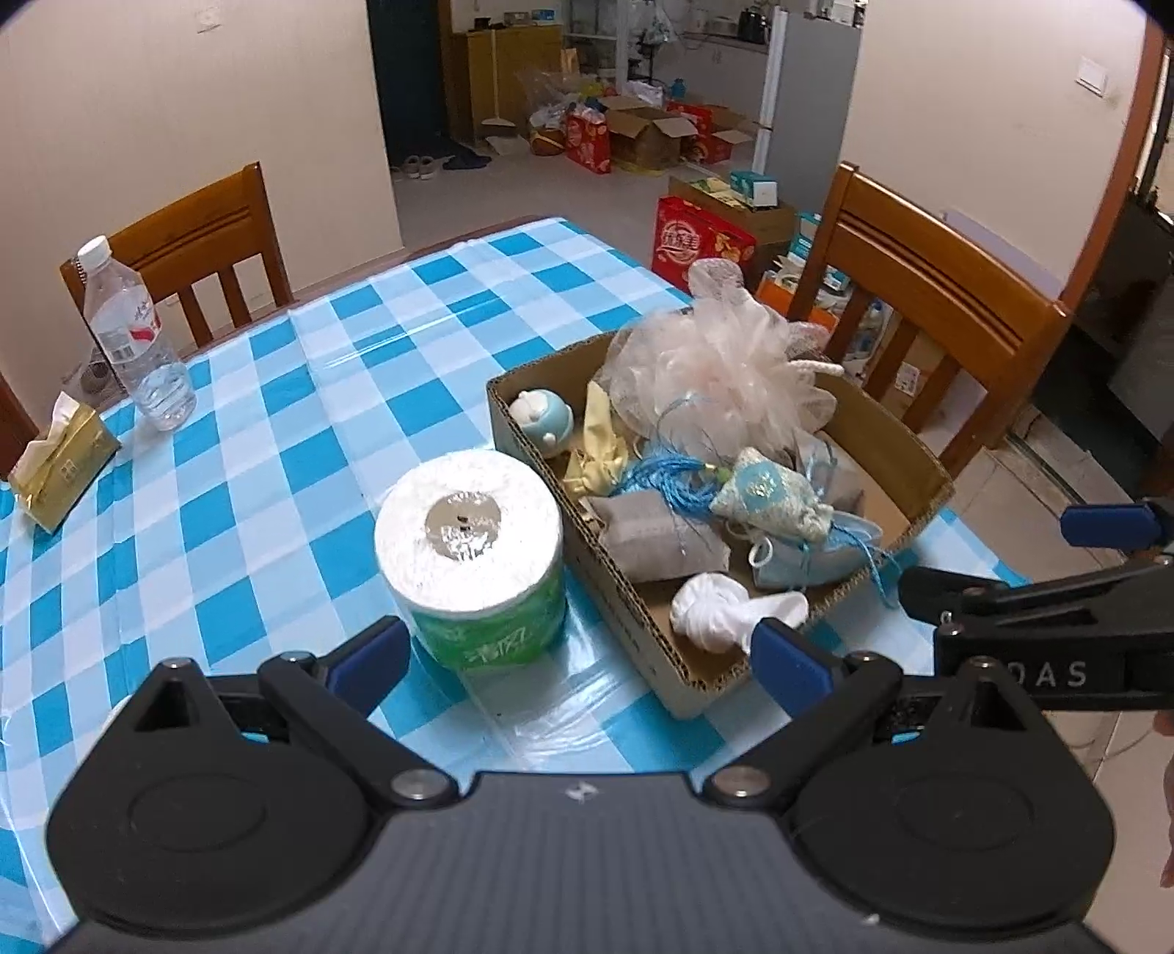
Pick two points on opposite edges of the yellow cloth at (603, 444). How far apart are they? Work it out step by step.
True size ≈ 3.3 cm
Opposite edges: (582, 439), (628, 451)
Apparent size = sqrt((628 - 582)^2 + (451 - 439)^2) = 48 px
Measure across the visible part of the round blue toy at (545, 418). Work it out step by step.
True size ≈ 4.8 cm
Opposite edges: (524, 391), (566, 444)
Apparent size = sqrt((566 - 524)^2 + (444 - 391)^2) = 68 px
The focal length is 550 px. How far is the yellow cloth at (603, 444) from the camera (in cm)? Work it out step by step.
Distance = focal length * true size / apparent size = 550 * 3.3 / 48 = 37.8 cm
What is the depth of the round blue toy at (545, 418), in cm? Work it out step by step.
Distance = focal length * true size / apparent size = 550 * 4.8 / 68 = 38.8 cm
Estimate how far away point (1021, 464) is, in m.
1.447
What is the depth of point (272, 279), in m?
0.780
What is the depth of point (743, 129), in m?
3.123
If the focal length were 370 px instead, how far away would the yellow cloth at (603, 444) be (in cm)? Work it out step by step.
Distance = focal length * true size / apparent size = 370 * 3.3 / 48 = 25.4 cm
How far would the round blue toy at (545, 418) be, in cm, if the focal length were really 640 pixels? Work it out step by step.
Distance = focal length * true size / apparent size = 640 * 4.8 / 68 = 45.2 cm
